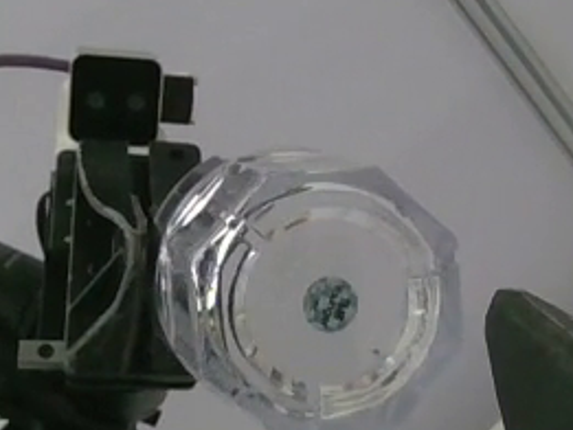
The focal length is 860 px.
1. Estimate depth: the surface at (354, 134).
93.4 cm
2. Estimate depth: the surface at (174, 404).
86.9 cm
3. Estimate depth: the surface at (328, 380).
19.4 cm
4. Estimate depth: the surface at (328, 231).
19.6 cm
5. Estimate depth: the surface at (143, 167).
36.3 cm
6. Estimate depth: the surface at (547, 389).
12.1 cm
